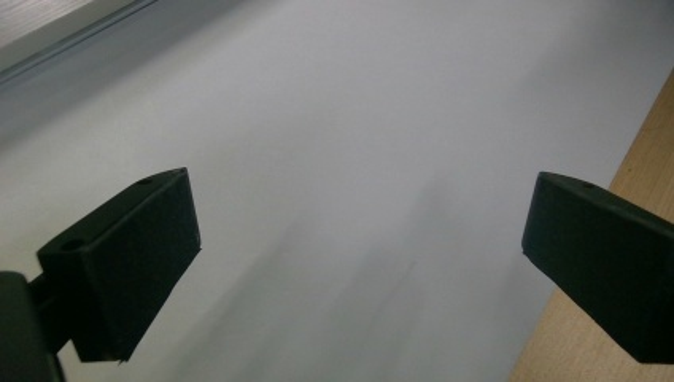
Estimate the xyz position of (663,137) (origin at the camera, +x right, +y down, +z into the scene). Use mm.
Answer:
(170, -27, 177)

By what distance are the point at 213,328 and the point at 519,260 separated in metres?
0.11

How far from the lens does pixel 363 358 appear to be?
0.11 meters

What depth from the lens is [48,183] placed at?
14.1 cm

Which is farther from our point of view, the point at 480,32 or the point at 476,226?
the point at 480,32

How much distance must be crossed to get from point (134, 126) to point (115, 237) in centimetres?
11.4

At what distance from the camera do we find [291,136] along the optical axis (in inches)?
6.14

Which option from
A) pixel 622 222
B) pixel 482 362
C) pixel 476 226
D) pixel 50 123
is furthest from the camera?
pixel 50 123

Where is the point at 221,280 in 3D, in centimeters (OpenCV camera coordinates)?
(-4.1, 3.2, 12.3)

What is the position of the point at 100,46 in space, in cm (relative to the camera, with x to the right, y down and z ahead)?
(-12.5, -7.6, 18.2)

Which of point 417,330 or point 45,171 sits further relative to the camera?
point 45,171

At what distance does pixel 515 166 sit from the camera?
150mm

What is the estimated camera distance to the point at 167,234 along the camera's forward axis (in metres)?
0.08

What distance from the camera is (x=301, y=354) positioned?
11.2 cm

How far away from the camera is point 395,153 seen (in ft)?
0.50

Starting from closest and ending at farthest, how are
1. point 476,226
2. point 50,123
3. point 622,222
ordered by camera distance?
point 622,222
point 476,226
point 50,123

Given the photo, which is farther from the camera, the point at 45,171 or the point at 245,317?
the point at 45,171

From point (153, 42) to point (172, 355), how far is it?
0.521 feet

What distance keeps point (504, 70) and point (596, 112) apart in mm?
47

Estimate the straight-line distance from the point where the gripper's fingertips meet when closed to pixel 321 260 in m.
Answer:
0.03

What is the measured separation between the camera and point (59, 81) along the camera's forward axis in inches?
6.66

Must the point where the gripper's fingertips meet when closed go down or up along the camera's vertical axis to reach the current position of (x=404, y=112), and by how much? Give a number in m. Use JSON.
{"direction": "up", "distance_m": 0.044}

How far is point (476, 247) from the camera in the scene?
0.13m

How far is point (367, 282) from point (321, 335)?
24mm

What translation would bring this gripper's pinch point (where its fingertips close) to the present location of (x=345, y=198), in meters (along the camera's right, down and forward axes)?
(-0.006, -0.003, 0.028)

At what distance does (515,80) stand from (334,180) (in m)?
0.11

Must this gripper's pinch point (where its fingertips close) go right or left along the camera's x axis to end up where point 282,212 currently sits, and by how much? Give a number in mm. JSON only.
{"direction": "left", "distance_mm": 32}
